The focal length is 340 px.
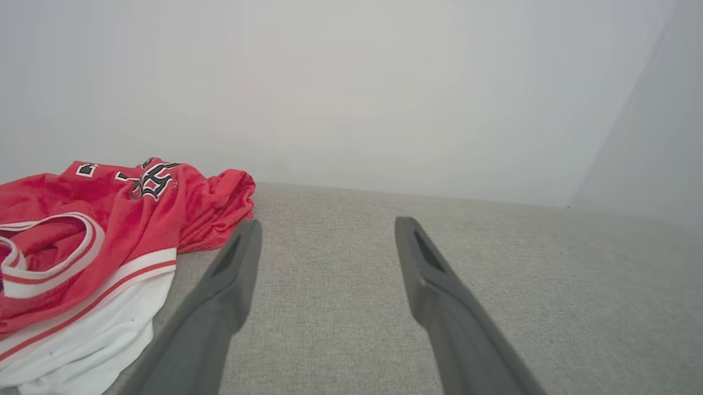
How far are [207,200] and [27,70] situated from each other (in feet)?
1.480

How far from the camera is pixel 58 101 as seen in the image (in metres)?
0.513

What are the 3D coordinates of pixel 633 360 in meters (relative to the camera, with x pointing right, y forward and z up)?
(0.236, 0.283, -0.136)

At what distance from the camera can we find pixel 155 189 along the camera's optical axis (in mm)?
293

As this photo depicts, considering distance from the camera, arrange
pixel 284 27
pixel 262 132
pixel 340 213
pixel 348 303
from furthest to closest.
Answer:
pixel 262 132, pixel 284 27, pixel 340 213, pixel 348 303

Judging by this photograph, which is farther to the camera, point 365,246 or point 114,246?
point 365,246

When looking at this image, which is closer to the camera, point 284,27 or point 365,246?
point 365,246

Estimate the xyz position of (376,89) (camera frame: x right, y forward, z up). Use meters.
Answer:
(0.043, 0.593, 0.189)

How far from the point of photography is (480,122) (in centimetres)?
65.9

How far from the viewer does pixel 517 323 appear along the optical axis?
295 mm

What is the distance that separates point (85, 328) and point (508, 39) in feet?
2.253

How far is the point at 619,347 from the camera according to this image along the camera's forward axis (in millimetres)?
292

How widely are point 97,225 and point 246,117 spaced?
362 millimetres

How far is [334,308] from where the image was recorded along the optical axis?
277 mm

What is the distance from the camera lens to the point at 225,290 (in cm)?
7.6

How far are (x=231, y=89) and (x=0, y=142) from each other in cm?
41.5

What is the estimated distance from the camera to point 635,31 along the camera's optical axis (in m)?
0.618

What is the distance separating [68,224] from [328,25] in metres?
0.444

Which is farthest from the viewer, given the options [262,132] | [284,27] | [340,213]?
[262,132]

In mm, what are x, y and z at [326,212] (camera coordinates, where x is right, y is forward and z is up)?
(-30, 407, -18)

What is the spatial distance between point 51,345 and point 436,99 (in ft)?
2.001

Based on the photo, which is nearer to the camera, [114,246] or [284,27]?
[114,246]

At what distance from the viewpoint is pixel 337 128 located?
616mm
